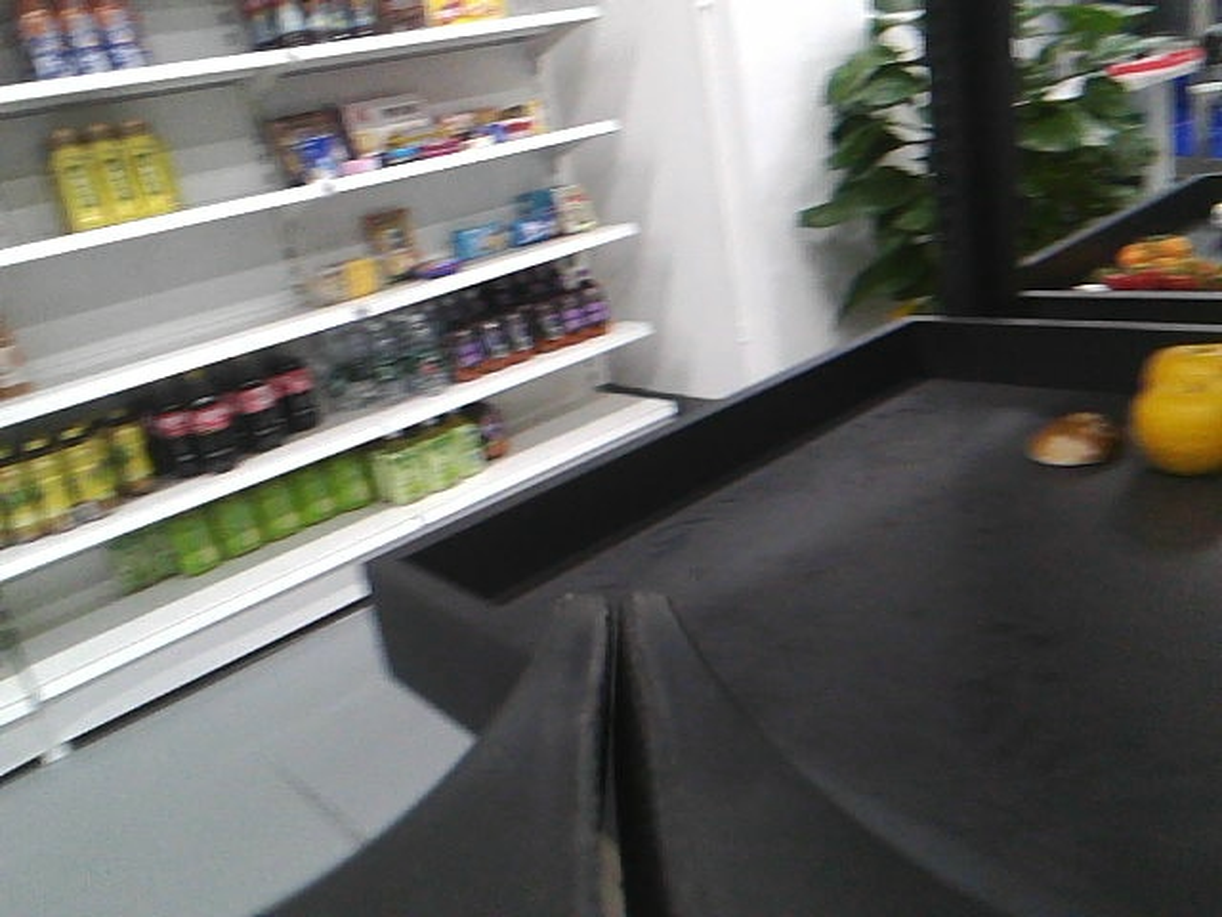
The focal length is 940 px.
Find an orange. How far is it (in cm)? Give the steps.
Position in the image: (1177, 415)
Edges: (1176, 383), (1176, 472)
Apparent span = 472 - 383 = 89 px
Real span: about 7.7 cm
Distance from the camera = focal length * real span / apparent span = 940 * 7.7 / 89 = 81.3 cm
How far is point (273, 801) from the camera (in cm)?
173.8
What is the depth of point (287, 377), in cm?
240.7
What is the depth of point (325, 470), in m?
2.529
